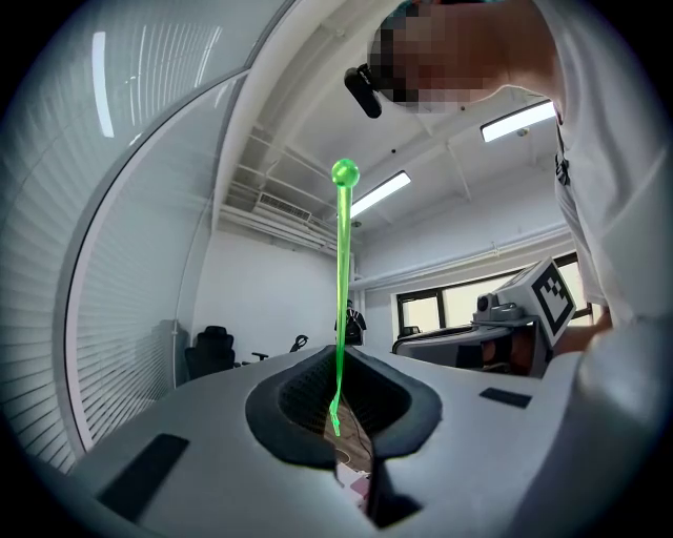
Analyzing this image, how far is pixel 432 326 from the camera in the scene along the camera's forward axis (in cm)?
259.2

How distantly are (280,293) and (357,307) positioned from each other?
5.655 feet

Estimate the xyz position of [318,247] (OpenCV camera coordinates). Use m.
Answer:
(-0.386, -0.444, 3.128)

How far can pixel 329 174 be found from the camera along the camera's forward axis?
2257mm

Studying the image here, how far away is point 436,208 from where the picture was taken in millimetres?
2561

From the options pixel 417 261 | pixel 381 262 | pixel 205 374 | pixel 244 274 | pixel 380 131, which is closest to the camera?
pixel 205 374

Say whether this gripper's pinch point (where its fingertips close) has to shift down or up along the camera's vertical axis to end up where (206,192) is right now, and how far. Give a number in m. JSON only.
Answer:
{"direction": "up", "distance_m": 0.689}

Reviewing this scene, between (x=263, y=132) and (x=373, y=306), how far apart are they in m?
3.671

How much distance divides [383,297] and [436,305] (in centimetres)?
110.2

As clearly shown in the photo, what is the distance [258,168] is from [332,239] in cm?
187.4

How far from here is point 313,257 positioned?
135.08 inches

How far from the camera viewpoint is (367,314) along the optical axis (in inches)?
135.61

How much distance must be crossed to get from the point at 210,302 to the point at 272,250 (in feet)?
4.557

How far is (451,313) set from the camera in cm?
241.1

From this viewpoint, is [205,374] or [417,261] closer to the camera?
[205,374]

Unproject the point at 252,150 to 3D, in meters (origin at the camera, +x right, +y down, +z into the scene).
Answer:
(-1.236, -1.744, 1.831)

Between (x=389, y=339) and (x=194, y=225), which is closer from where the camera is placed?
(x=194, y=225)

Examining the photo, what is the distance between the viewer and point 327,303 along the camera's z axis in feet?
11.024

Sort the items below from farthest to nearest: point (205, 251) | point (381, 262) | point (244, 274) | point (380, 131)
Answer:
1. point (381, 262)
2. point (244, 274)
3. point (205, 251)
4. point (380, 131)

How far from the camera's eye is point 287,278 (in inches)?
113.82

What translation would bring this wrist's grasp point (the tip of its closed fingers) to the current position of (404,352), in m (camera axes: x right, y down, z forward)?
(0.053, 0.023, 0.019)

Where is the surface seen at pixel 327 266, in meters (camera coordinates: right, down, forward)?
(-0.227, -0.073, 3.633)

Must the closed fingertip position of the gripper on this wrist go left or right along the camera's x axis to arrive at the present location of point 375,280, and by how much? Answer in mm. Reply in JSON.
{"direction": "right", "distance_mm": 717}

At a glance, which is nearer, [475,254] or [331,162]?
[475,254]

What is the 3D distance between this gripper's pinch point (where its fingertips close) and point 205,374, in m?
1.833

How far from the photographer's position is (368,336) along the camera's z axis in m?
3.269

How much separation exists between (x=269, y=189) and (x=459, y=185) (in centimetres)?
324.8
